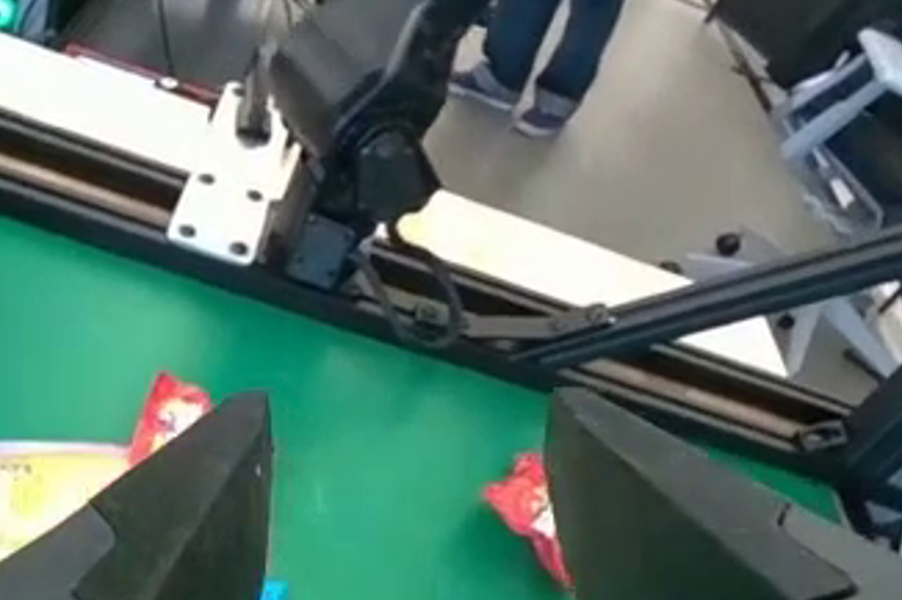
Going by the image alone, is the yellow packet at x=45, y=476 on the right or the left of the red packet at x=518, y=493? Left
Moving forward 7in, would the gripper's fingertips go farther than the red packet at x=518, y=493? Reply YES or NO. NO
